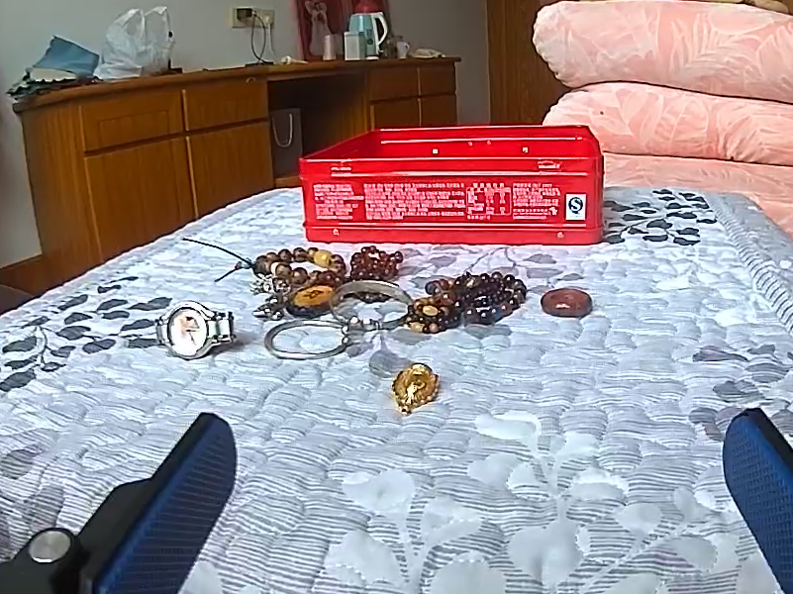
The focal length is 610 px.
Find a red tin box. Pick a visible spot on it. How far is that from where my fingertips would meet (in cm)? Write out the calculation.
Where the fingertips would meet: at (484, 410), depth ≈ 12.9 cm
Red tin box: at (452, 187), depth ≈ 46.7 cm
Ahead = object depth - fingertip depth = 46.7 - 12.9 = 33.8 cm
Right of the fingertips ≈ -2.1 cm
Down from the fingertips ≈ -7.9 cm
Distance = √(ahead² + right² + down²) = √(33.8² + (-2.1)² + (-7.9)²) = 34.8 cm
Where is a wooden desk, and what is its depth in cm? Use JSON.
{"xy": [223, 143], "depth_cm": 190.1}
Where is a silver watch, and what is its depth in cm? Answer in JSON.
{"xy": [198, 331], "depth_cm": 29.4}
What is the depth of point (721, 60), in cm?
104.7
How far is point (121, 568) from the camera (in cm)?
6.1
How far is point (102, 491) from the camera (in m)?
0.182
